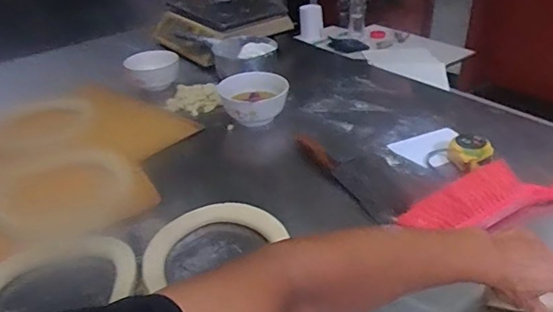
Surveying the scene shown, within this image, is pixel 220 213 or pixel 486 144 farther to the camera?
pixel 486 144

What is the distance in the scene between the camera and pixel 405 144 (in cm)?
97.4

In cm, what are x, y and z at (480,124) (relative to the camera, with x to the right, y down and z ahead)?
(45.3, -7.0, 104.8)

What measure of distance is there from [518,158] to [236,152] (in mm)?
602

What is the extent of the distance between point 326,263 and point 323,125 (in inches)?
24.56

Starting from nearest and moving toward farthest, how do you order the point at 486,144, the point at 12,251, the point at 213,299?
the point at 213,299 < the point at 12,251 < the point at 486,144

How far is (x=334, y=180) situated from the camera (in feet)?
2.921

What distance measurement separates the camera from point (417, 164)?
2.960 ft

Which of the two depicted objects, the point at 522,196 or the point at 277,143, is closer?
the point at 522,196

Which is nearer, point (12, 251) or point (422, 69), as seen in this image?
point (12, 251)

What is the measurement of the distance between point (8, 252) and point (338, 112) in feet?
2.321

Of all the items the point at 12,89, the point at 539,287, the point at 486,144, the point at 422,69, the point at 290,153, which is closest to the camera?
the point at 539,287

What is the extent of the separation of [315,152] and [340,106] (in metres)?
0.243

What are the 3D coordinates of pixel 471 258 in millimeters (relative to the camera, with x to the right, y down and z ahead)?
(194, 101, 472)

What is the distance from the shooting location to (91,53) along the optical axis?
1.426 meters

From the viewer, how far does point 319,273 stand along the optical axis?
1.369ft

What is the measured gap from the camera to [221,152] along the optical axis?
1.053 m

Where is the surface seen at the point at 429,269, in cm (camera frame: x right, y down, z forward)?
(14.9, 11.0, 46.1)

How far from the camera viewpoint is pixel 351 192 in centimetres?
87.4

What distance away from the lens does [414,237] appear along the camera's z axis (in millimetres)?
477

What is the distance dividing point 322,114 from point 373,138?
155mm

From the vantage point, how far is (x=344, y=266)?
0.428 m

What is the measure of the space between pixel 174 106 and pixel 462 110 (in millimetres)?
681
